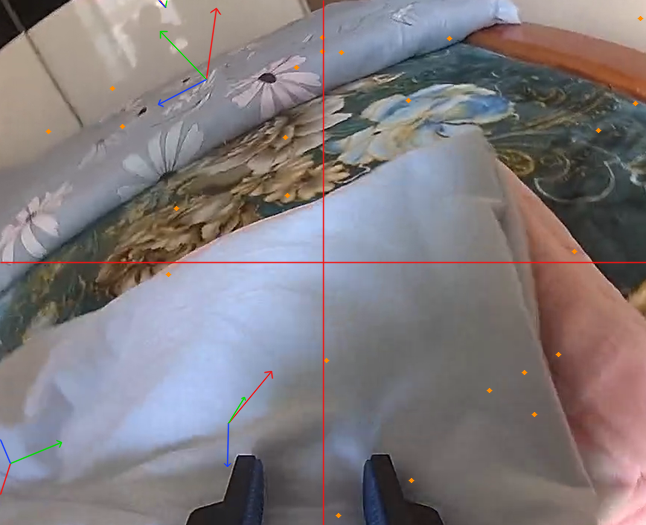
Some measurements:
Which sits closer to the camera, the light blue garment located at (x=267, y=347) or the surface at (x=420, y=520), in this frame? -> the surface at (x=420, y=520)
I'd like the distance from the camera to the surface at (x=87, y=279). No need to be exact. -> ~51 cm
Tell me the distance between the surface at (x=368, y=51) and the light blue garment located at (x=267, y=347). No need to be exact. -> ~63 cm
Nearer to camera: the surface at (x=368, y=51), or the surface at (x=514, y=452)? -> the surface at (x=514, y=452)
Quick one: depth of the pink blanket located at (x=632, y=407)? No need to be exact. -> ~10 cm
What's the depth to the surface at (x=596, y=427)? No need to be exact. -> ~11 cm
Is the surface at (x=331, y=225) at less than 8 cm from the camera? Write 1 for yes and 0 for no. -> 0
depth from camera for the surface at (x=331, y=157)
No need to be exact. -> ~48 cm
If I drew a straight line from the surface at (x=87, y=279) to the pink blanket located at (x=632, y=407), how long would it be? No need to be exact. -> ~55 cm
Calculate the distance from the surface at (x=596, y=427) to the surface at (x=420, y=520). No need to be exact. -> ~6 cm
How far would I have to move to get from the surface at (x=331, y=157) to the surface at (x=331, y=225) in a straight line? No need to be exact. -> ~34 cm
